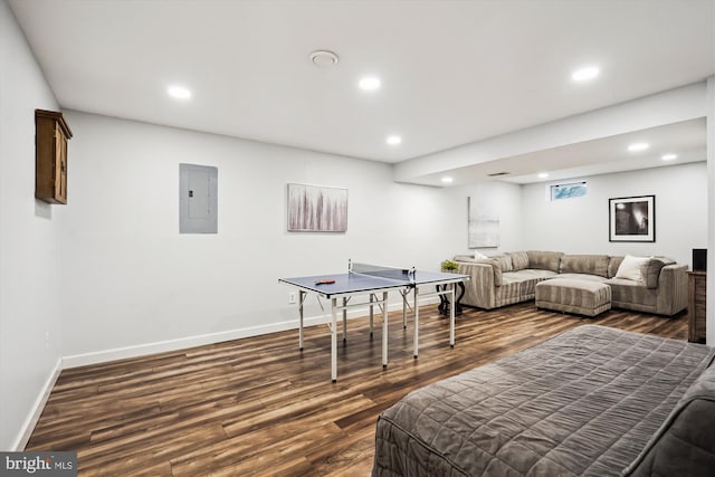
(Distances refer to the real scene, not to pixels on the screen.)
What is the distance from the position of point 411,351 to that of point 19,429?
318 cm

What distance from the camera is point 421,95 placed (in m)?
3.05

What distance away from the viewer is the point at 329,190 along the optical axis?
5020 mm

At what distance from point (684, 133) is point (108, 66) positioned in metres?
5.03

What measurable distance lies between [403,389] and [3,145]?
9.91ft

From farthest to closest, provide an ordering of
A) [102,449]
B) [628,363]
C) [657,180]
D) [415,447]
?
[657,180]
[102,449]
[628,363]
[415,447]

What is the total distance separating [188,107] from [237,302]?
2.28 meters

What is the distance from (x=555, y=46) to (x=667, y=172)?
5.72 metres

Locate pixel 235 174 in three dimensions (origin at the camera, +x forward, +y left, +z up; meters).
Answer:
(4.25, 1.54, 0.80)

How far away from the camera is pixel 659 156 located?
5.01 m

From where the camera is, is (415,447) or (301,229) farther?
(301,229)

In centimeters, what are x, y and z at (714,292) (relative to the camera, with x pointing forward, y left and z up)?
(269, -284, -43)

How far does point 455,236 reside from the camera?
680 cm

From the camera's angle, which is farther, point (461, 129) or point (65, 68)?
point (461, 129)

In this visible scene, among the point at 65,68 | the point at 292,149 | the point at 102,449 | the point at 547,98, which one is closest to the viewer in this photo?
the point at 102,449

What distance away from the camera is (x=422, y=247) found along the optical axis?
6.27 m

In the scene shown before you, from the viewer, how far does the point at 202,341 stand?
398 cm

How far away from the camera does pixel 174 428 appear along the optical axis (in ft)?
7.50

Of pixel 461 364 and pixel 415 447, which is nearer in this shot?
pixel 415 447

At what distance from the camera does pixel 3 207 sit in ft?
5.73

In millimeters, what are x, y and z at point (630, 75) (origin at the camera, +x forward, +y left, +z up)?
(2629, -2121, 1267)

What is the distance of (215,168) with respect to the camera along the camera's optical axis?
13.5 ft

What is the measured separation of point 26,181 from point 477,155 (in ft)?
14.5
